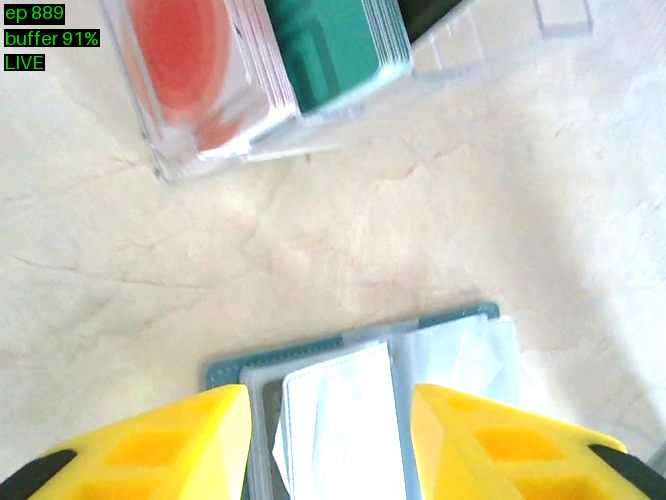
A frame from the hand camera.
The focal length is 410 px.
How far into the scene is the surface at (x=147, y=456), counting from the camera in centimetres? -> The depth is 6.9 cm.
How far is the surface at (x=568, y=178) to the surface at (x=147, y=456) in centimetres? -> Looks like 29.5 cm.
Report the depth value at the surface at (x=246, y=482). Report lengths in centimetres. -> Approximately 14.5 cm.
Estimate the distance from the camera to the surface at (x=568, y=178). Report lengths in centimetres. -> 27.5 cm, roughly.
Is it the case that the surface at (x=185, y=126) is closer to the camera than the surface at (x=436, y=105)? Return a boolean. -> true
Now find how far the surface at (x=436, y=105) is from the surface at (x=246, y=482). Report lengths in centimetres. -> 19.7 cm
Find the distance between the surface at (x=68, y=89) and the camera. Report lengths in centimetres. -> The surface at (x=68, y=89) sits about 13.4 cm away.
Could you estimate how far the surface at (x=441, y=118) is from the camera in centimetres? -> Around 21.9 cm.
